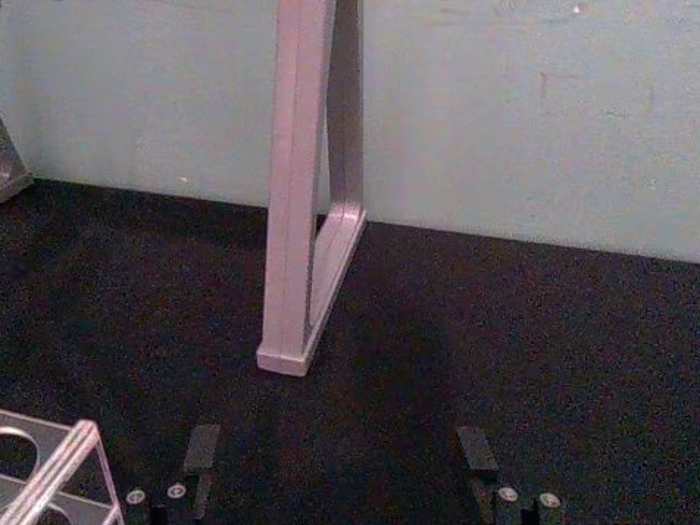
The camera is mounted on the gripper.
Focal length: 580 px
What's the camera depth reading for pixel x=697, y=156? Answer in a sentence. Pixel x=697, y=156 appears at a camera distance of 37.3 cm.
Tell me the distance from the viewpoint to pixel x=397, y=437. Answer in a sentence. From where the picture was taken, pixel x=397, y=437 is about 25.8 cm away.
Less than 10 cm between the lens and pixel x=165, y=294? No
